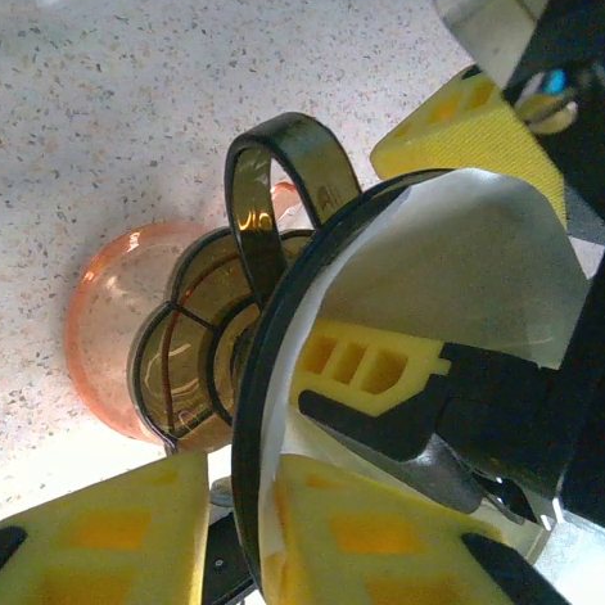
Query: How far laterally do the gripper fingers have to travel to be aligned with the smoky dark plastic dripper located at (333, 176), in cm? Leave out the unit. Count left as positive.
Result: -2
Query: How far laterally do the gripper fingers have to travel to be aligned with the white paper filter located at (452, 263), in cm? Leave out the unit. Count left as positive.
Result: -5
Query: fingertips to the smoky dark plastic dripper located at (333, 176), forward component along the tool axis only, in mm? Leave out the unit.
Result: 32
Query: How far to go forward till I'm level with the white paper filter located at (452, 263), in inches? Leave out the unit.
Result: 2
